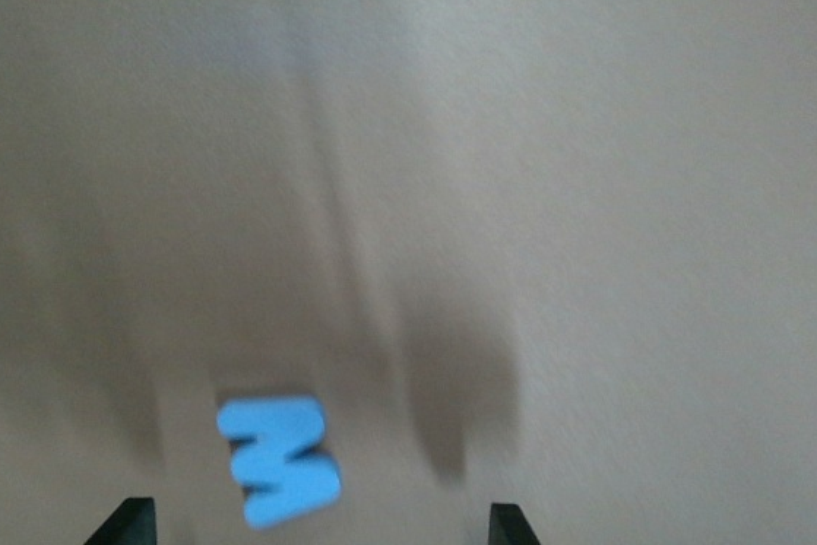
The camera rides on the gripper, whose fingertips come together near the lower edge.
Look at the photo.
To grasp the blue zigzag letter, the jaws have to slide left.
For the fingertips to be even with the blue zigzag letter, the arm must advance 7 mm.
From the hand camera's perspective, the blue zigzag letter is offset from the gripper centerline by 12 mm up.
